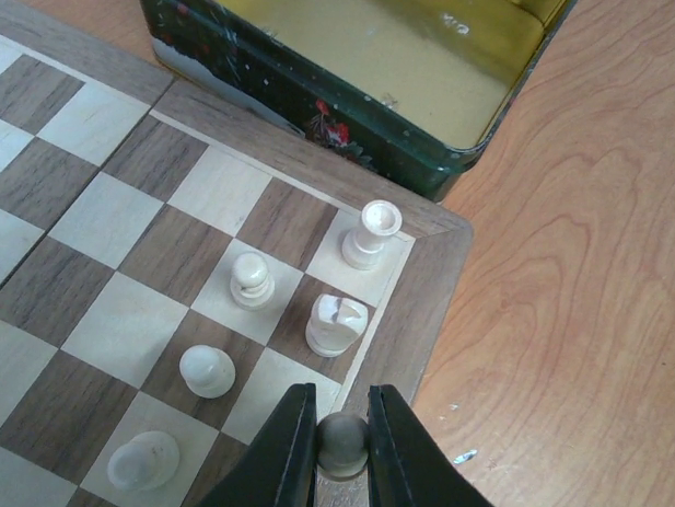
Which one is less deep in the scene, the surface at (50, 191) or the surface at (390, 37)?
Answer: The surface at (50, 191).
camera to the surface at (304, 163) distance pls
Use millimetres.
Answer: 177 mm.
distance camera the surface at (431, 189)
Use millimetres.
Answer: 179 mm.
